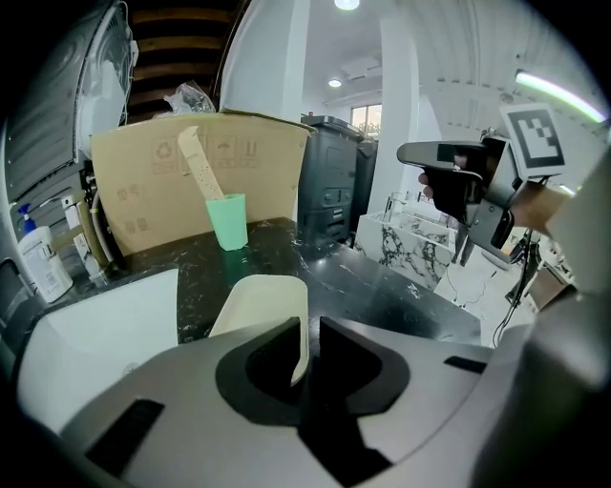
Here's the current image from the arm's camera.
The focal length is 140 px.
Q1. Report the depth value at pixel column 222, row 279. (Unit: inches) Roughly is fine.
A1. 7 inches

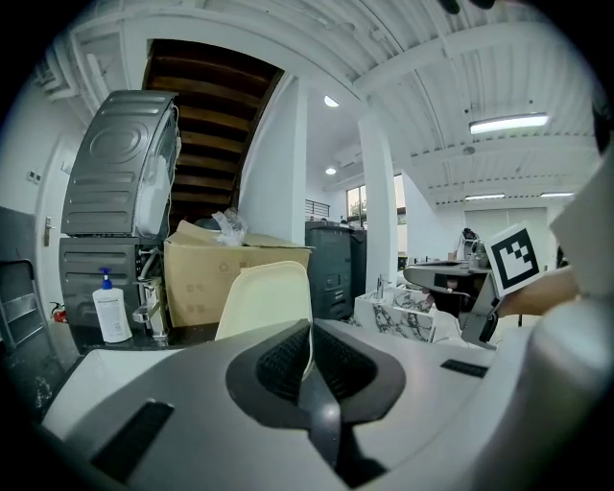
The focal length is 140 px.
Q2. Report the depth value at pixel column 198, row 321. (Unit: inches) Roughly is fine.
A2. 15 inches

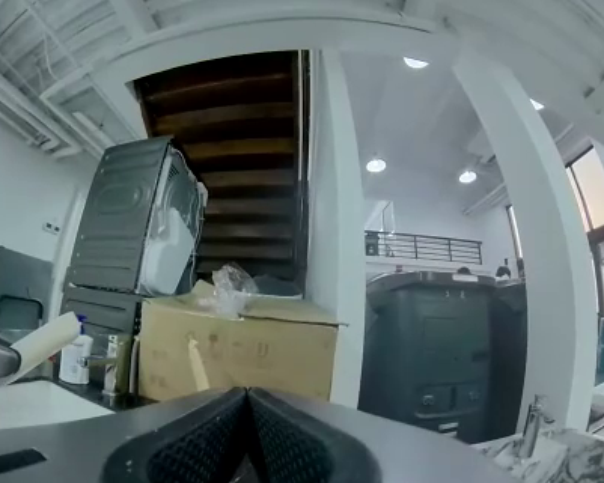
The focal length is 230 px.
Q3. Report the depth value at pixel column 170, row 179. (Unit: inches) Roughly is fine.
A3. 42 inches

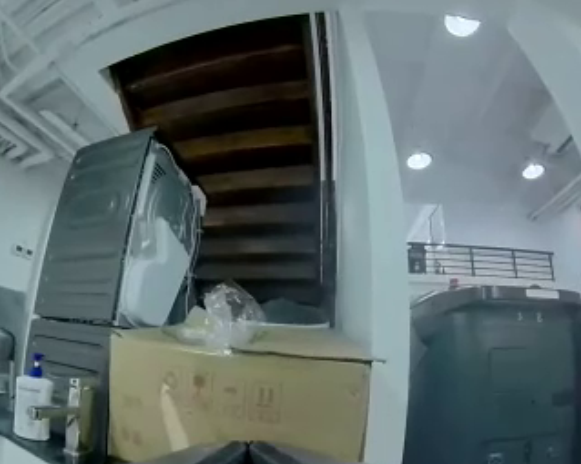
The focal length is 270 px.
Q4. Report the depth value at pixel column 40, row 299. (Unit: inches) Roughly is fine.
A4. 33 inches

